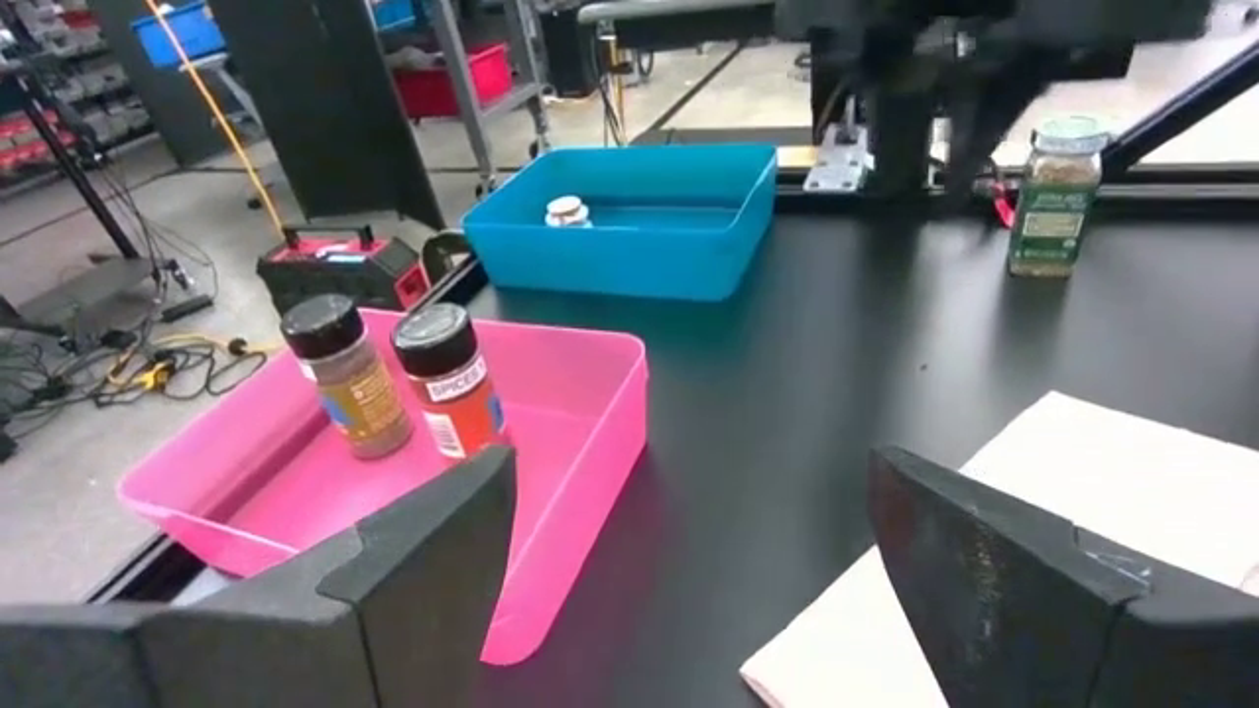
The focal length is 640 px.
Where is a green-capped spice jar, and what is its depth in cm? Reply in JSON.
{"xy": [1069, 140], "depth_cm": 42.8}
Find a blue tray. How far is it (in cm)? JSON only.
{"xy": [679, 197], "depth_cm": 65.2}
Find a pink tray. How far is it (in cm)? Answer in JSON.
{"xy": [250, 488], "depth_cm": 41.1}
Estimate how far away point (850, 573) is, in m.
0.30
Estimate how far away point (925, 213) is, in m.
0.58
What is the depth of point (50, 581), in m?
1.54
